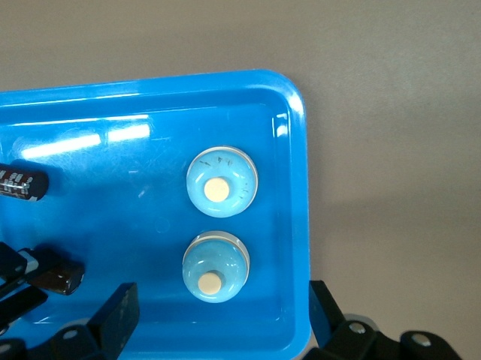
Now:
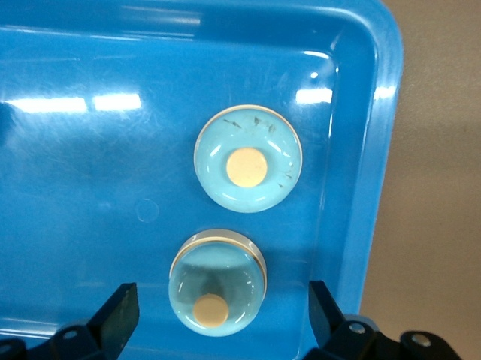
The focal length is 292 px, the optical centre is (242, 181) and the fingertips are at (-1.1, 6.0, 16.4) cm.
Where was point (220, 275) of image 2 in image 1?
[213, 260]
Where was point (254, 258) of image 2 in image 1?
[236, 246]
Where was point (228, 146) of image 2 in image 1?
[204, 178]
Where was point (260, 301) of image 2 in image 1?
[244, 275]
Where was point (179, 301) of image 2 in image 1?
[189, 281]
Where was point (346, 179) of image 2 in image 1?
[286, 186]
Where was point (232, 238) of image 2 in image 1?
[220, 236]
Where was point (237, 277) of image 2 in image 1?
[225, 260]
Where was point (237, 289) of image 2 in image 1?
[225, 268]
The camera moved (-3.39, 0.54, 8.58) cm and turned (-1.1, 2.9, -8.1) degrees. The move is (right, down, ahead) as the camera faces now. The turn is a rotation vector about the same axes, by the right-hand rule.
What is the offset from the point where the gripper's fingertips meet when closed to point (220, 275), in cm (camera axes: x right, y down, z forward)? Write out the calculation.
Same point in image 1: (213, 260)
Lens distortion: small
Without the rotation = (213, 260) rotated by (1.1, -2.9, 8.1) degrees = (188, 249)
Disparity in x = 188 - 220 = -32 px
Pixels from centre = 188 - 242 = -54 px
Depth = (focal length * move right - pixels from centre * move ahead) / disparity = (292 * (-3.39) - (-54) * 8.58) / (-32) = (-989.88 - (-463.32)) / (-32) = -526.56 / (-32) = 16.5 cm
Right of the camera = (x - centre x) * depth / focal length = (220 - 242) * 16.5 / 292 = -1.2 cm
Down from the camera = (y - centre y) * depth / focal length = (275 - 181) * 16.5 / 292 = 5.3 cm
Offset = (right, down, depth) - fingertips = (-1.2, 5.3, 16.5) - (-1.1, 6.0, 16.4) = (-0.1, -0.7, 0.1) cm
Between the fingers? yes
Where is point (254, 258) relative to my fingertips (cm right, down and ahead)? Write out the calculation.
Same point in image 1: (236, 246)
Lens distortion: small
Without the rotation = (236, 246) rotated by (1.1, -2.9, 8.1) degrees = (213, 238)
Disparity in x = 213 - 254 = -41 px
Pixels from centre = 213 - 242 = -29 px
Depth = (focal length * move right - pixels from centre * move ahead) / disparity = (292 * (-3.39) - (-29) * 8.58) / (-41) = (-989.88 - (-248.82)) / (-41) = -741.06 / (-41) = 18.1 cm
Right of the camera = (x - centre x) * depth / focal length = (254 - 242) * 18.1 / 292 = 0.7 cm
Down from the camera = (y - centre y) * depth / focal length = (258 - 181) * 18.1 / 292 = 4.8 cm
Offset = (right, down, depth) - fingertips = (0.7, 4.8, 18.1) - (-1.1, 6.0, 16.4) = (1.8, -1.2, 1.7) cm
Between the fingers? no
